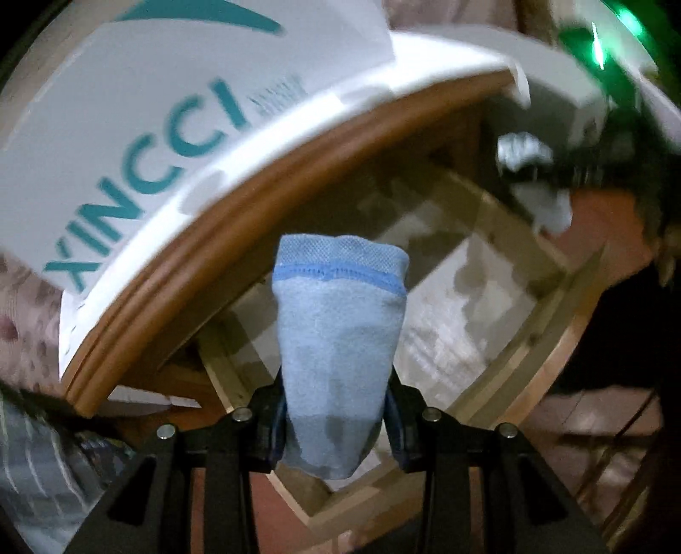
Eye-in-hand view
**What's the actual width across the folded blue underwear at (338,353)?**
That'd be about 42 mm.

